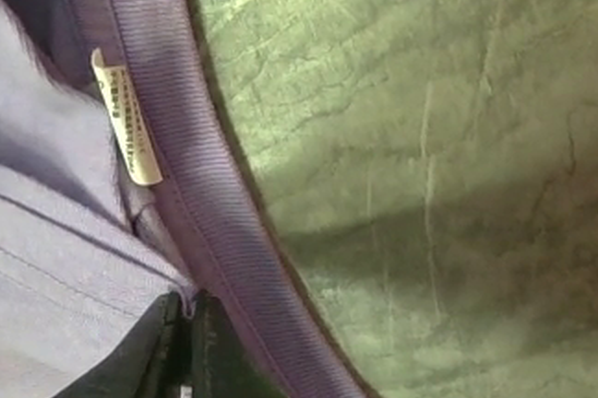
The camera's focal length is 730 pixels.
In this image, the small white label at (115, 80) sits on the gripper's left.
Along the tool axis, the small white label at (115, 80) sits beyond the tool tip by 3.6 cm.
